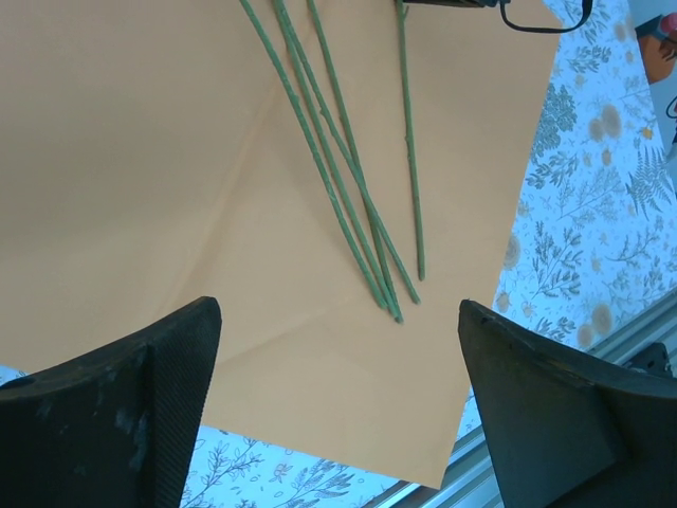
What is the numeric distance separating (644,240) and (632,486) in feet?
2.07

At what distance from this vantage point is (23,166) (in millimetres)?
248

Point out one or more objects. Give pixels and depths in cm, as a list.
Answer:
- paper [159, 159]: 28.5 cm

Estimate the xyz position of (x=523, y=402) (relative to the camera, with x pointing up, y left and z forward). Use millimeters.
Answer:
(-34, -44, 96)

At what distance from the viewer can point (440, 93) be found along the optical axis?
411mm

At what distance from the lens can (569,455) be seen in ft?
0.25

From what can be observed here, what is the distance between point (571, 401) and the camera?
0.08 metres

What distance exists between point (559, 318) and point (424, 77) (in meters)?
0.30

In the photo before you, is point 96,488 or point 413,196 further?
point 413,196

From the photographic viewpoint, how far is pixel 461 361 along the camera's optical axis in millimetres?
395

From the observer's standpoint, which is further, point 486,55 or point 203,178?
point 486,55

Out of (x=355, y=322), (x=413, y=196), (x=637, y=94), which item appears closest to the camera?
(x=355, y=322)

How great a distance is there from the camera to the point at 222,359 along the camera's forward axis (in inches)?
11.54

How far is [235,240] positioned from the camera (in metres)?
0.30

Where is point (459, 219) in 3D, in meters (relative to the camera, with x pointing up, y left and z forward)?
(0.035, -0.123, 0.408)

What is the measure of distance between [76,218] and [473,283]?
0.34m

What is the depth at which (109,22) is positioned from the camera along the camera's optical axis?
0.907 ft

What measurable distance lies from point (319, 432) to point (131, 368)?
0.26 m
